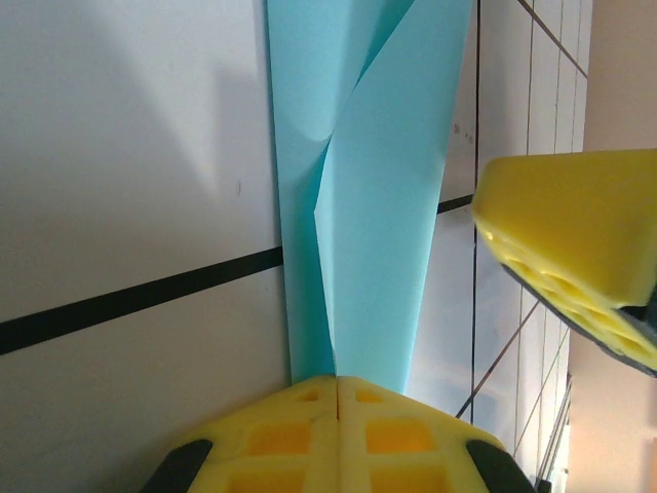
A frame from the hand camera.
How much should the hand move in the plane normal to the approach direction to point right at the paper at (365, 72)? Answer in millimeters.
Right by 7mm / up by 67mm.

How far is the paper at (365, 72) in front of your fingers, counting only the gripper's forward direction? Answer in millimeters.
33mm.

